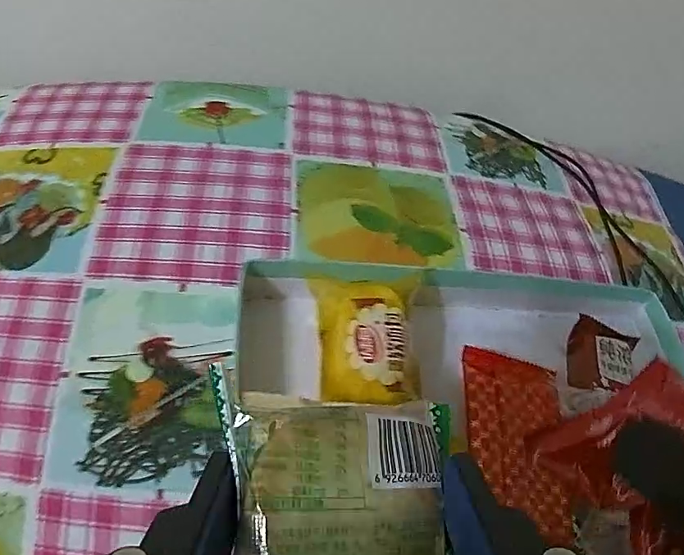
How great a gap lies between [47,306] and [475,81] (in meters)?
0.392

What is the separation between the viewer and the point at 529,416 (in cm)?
23.2

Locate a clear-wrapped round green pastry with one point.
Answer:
(340,511)

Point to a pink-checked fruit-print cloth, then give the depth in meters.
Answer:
(11, 347), 0.232 meters

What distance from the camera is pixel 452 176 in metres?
0.385

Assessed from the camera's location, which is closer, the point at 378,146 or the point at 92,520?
the point at 92,520

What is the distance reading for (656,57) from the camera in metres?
0.411

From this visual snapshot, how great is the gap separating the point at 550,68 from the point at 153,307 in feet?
1.318

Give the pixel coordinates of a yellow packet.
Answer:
(364, 338)

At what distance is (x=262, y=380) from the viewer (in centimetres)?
24.8

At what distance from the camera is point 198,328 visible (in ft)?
0.869

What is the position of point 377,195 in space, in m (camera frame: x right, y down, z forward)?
(0.025, -0.058, 0.351)

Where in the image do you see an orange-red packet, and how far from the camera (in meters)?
(504, 404), 0.234 meters

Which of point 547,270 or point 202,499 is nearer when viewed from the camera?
point 202,499

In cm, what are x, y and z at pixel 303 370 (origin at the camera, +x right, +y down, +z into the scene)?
(-2.0, 4.8, 25.7)

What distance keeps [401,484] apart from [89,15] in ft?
1.413

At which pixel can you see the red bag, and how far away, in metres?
(624,411), 0.138 metres

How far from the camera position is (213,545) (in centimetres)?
7.6

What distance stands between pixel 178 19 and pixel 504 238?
1.032 ft

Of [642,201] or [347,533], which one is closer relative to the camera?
[347,533]

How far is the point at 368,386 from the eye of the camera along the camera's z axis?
0.210 m

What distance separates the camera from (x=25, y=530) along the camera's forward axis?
17.7cm

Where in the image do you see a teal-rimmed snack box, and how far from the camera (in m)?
(257, 297), 0.276 m
